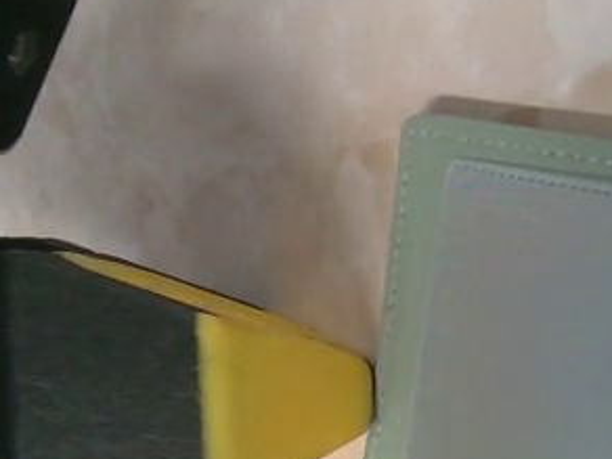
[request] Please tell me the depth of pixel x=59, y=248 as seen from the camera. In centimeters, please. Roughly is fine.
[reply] around 18cm
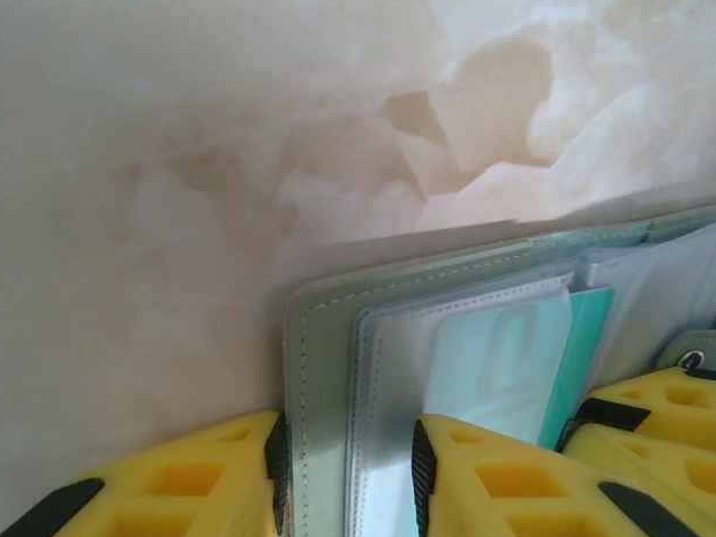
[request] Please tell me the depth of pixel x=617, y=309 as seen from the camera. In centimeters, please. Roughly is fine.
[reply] around 12cm
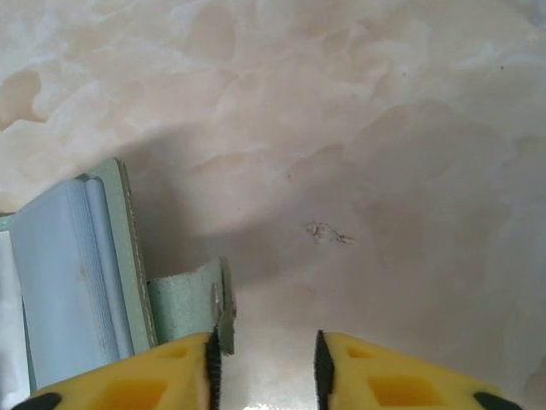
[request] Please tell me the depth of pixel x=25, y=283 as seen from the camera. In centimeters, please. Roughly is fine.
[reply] around 15cm
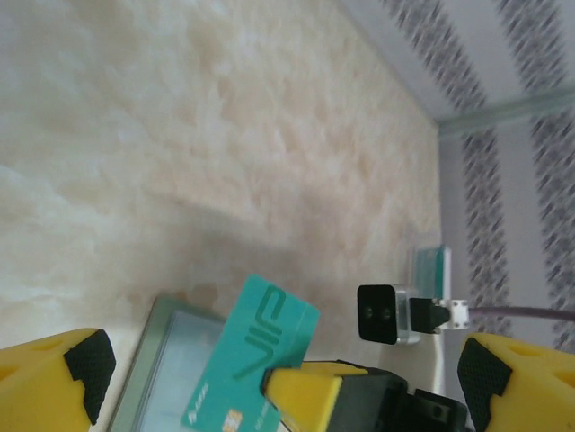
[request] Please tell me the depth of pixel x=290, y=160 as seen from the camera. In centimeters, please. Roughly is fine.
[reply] around 38cm
